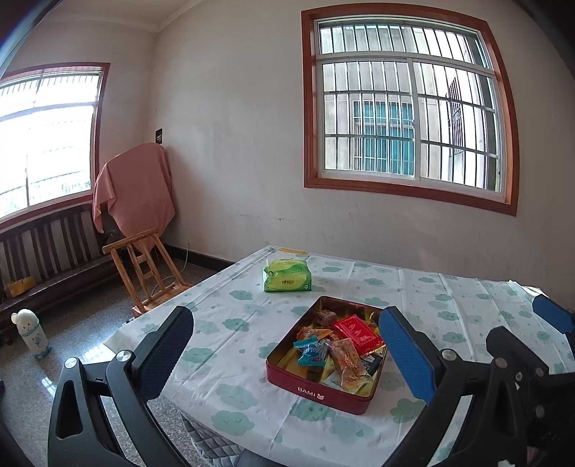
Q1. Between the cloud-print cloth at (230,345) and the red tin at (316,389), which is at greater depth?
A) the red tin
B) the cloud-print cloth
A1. B)

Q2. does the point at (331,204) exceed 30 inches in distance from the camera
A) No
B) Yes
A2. B)

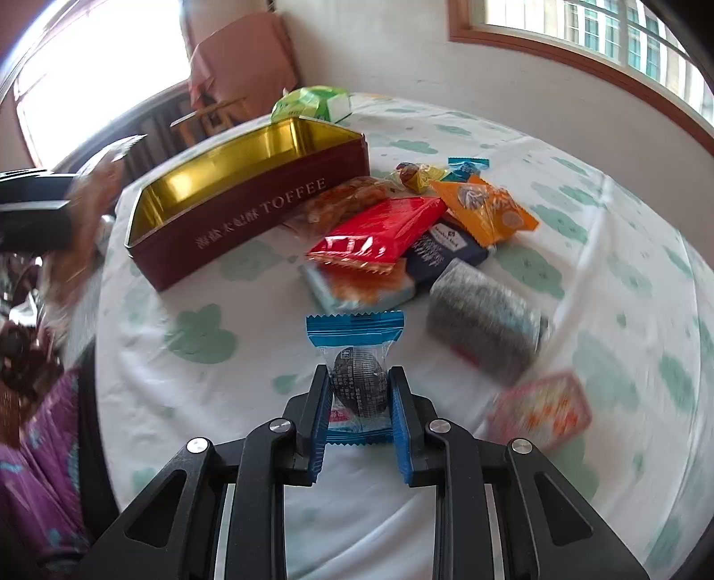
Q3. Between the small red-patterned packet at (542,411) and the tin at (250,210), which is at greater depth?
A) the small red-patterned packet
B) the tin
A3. B)

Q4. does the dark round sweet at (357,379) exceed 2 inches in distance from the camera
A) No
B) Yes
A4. B)

